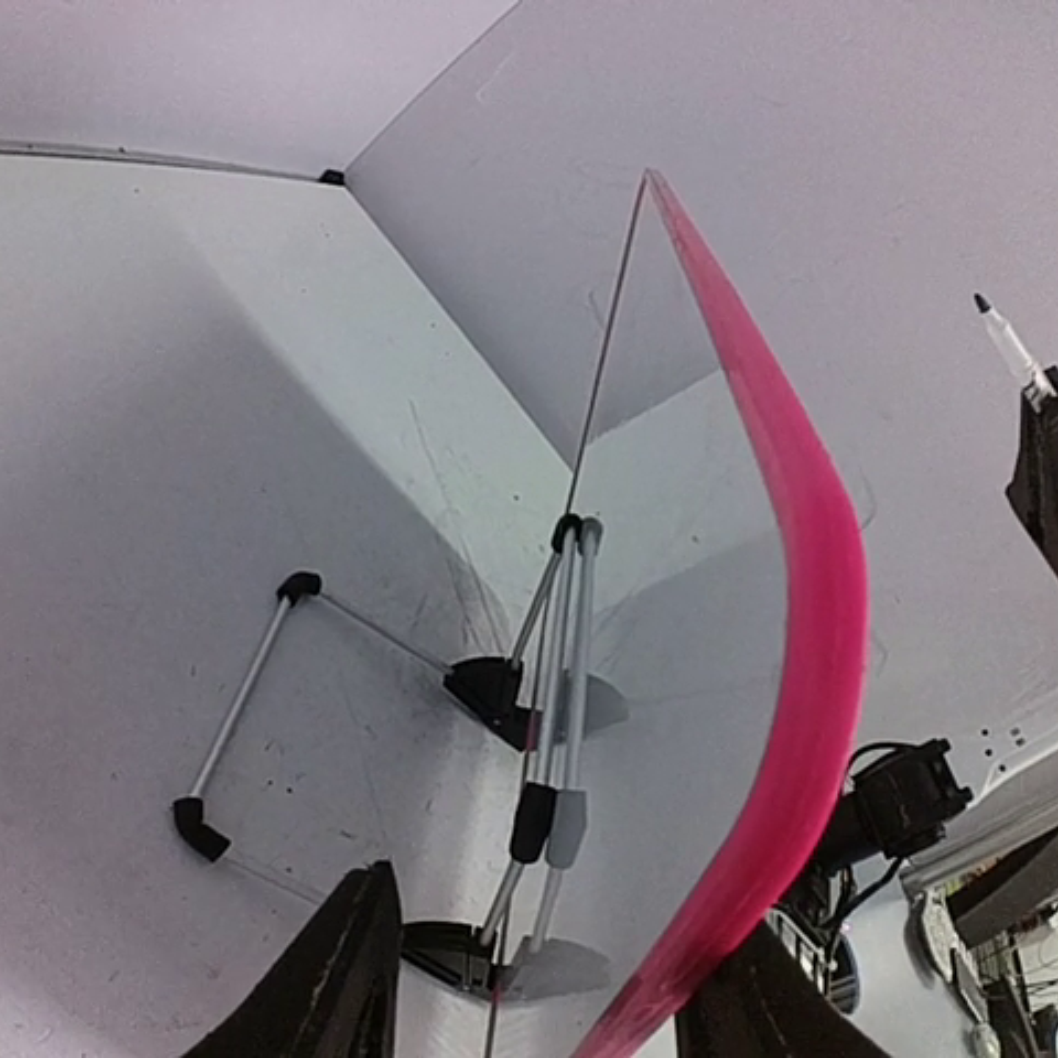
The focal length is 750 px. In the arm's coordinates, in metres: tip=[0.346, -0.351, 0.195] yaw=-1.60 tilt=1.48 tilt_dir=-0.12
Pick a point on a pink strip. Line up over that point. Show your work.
Pink strip: at (823, 682)
Where the gripper would land: (102, 1038)
Offset right in the picture: about -0.022 m, after correcting for the viewing angle (in raw pixels, the point is right of the landing spot)
Offset up in the picture: about -0.010 m, after correcting for the viewing angle (in raw pixels, the point is above the landing spot)
Picture right, in the arm's axes = (cos(yaw), sin(yaw)) = (cos(-1.60), sin(-1.60)) = (-0.029, -1.000)
Picture up, in the arm's axes = (-sin(yaw), cos(yaw)) = (1.000, -0.029)
Move = offset right * picture right + offset up * picture up = -0.022 * (-0.029, -1.000) + (-0.010) * (1.000, -0.029) = (-0.009, 0.022) m
Goal = tip + move = (0.346, -0.351) + (-0.009, 0.022) = (0.337, -0.329) m
Distance to move = sqrt((-0.009)^2 + 0.022^2) = 0.024 m
Lined up before the move (within 0.02 m)? 0.024 >= 0.02, so no
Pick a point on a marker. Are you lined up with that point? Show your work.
Marker: at (1010, 347)
Where the gripper would land: (102, 1038)
Offset right in the picture: about 0.086 m
Offset up in the picture: about 0.157 m
Picture right, in the arm's axes = (cos(yaw), sin(yaw)) = (cos(-1.60), sin(-1.60)) = (-0.029, -1.000)
Picture up, in the arm's axes = (-sin(yaw), cos(yaw)) = (1.000, -0.029)
Move = offset right * picture right + offset up * picture up = 0.086 * (-0.029, -1.000) + 0.157 * (1.000, -0.029) = (0.155, -0.091) m
Goal = tip + move = (0.346, -0.351) + (0.155, -0.091) = (0.501, -0.442) m
Distance to move = sqrt(0.155^2 + (-0.091)^2) = 0.180 m
Lined up (within 0.02 m)? 0.180 >= 0.02, so no
